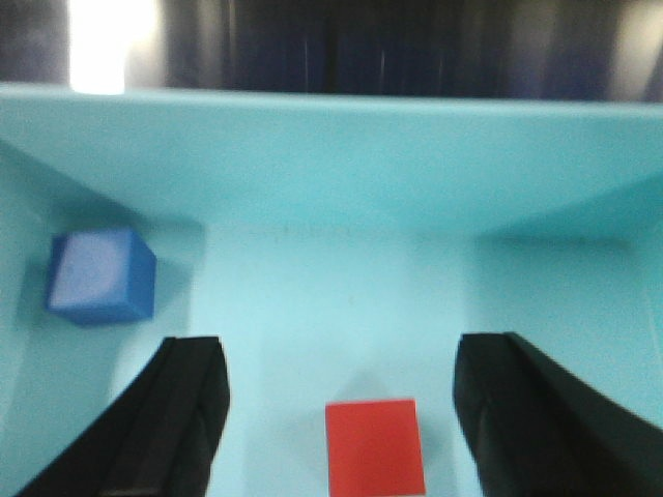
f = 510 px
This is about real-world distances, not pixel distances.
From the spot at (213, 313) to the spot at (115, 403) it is 16 centimeters.
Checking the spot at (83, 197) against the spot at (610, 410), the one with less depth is the spot at (610, 410).
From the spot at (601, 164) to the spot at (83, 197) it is 23 centimeters.
